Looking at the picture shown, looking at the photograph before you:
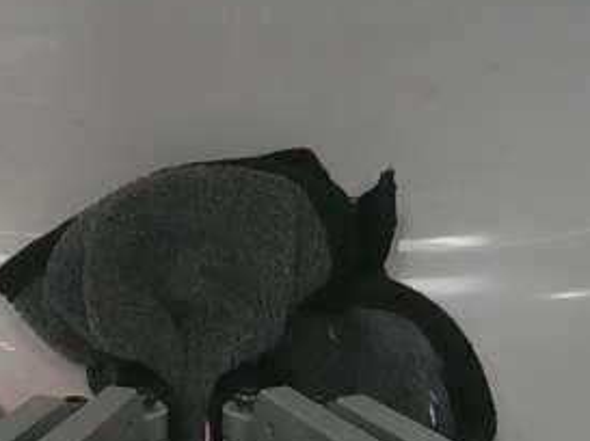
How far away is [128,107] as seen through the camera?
0.241m

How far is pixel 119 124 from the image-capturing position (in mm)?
243

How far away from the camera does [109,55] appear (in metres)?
0.233

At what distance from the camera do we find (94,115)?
24.2 centimetres
